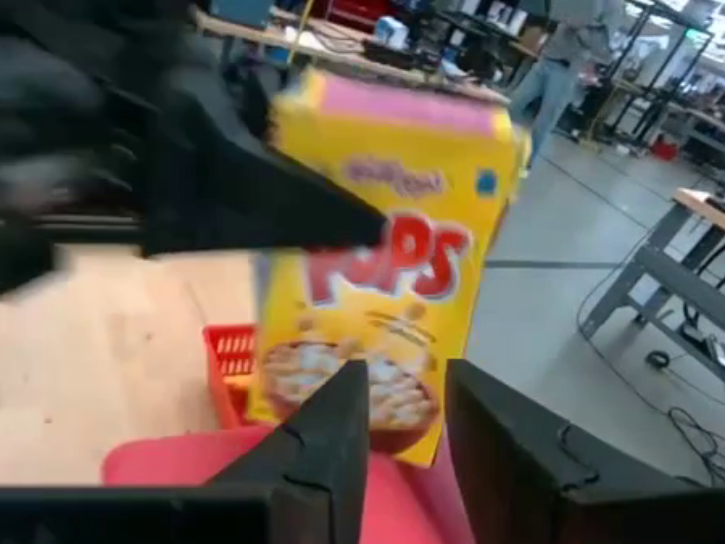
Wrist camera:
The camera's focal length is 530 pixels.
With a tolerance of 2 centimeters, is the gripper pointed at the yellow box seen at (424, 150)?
No
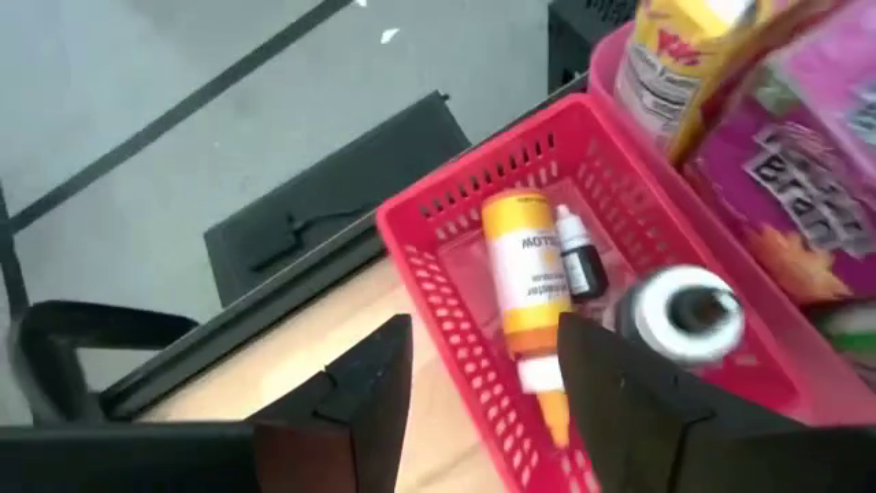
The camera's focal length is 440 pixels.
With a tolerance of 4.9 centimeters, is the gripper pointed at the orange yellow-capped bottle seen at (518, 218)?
Yes
